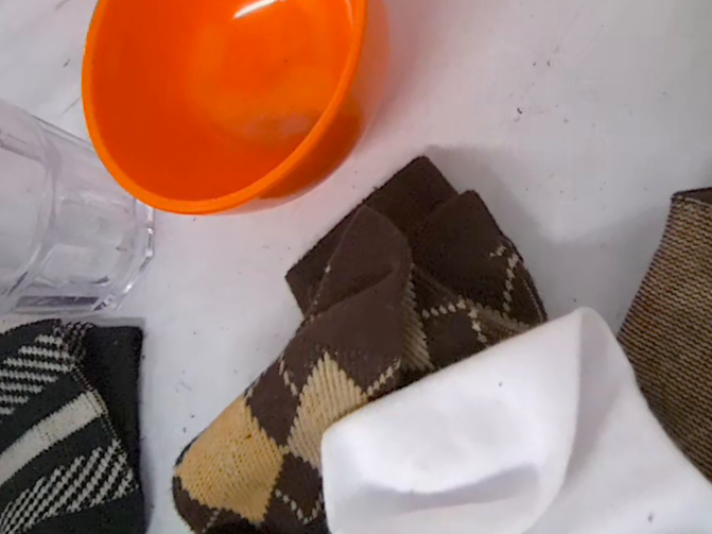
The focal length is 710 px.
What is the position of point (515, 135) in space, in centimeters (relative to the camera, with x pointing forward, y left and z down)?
(24.2, -5.7, -4.4)

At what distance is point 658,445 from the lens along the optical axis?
156 mm

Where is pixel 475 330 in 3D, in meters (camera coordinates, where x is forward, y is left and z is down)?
(0.206, -0.036, 0.017)

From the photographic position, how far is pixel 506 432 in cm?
18.2

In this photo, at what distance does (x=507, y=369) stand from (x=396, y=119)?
0.115 metres

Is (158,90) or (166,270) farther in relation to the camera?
(166,270)

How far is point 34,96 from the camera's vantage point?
367 mm

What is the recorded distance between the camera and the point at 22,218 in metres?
0.258

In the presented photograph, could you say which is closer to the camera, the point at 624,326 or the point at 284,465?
the point at 624,326

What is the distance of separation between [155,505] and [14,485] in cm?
5.2

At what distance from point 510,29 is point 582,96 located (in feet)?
0.123

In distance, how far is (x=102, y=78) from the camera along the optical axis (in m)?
0.264

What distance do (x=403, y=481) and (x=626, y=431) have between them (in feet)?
0.204

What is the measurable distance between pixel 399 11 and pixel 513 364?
14.8cm

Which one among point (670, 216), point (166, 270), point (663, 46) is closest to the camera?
point (670, 216)

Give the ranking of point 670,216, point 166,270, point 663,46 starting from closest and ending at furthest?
point 670,216 < point 663,46 < point 166,270

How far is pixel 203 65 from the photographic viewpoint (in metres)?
0.280

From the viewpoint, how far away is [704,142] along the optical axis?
21.0 centimetres

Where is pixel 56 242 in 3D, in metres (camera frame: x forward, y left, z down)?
(0.274, 0.102, -0.010)

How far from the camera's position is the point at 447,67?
0.850ft

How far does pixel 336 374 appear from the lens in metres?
0.215

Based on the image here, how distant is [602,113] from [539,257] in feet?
0.165
